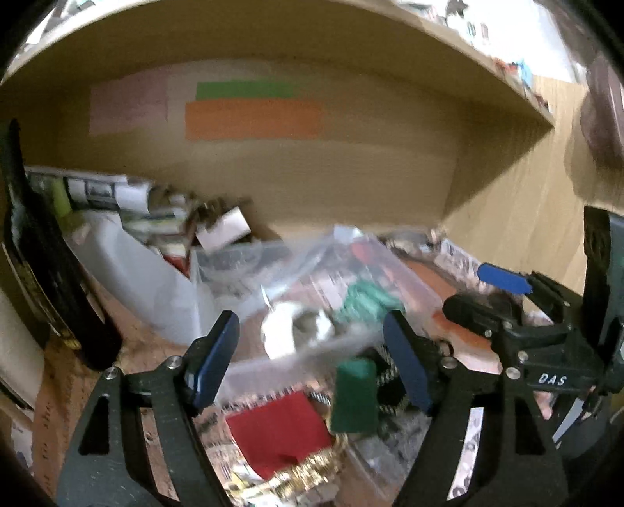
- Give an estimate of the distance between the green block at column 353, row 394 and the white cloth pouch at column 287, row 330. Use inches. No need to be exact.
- 3 inches
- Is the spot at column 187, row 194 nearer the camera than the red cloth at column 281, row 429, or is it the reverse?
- the red cloth at column 281, row 429
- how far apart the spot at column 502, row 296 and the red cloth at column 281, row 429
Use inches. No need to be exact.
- 17 inches
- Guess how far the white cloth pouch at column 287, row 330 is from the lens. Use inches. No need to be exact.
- 8 inches
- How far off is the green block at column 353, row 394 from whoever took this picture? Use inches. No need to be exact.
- 7 inches
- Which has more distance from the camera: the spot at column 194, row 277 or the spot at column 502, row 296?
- the spot at column 502, row 296
